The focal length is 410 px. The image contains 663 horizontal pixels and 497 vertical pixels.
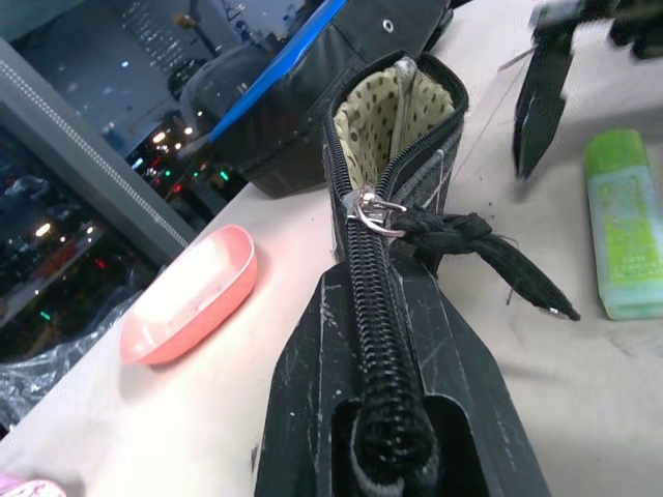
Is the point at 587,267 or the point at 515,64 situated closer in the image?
the point at 587,267

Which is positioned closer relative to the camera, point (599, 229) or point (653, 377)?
point (653, 377)

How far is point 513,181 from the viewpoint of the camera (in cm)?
24.6

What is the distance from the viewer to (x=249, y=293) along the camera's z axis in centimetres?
35.0

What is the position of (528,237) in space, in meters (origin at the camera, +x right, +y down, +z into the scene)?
(0.101, -0.006, 0.207)

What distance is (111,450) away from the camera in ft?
0.971

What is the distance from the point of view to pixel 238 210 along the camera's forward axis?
56.1 centimetres

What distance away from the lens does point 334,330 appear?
0.222ft

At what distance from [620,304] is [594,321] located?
0.036ft

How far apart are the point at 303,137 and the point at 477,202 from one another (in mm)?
187

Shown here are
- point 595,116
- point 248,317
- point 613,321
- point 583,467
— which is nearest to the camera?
point 583,467

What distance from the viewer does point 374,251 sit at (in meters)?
0.076

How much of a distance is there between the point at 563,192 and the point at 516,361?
10.6 centimetres

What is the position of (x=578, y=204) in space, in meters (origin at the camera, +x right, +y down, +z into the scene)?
(0.125, -0.023, 0.203)

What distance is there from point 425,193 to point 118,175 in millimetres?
766

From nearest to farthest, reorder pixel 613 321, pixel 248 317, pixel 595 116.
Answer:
pixel 613 321, pixel 595 116, pixel 248 317

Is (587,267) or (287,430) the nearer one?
(287,430)

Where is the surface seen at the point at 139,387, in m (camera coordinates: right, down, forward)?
(-0.164, 0.118, 0.345)

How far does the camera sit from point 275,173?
1.462 feet

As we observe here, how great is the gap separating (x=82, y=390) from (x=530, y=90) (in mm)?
470

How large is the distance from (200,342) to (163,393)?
4.9 cm

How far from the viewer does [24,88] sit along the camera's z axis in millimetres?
593

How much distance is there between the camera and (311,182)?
1.423 ft
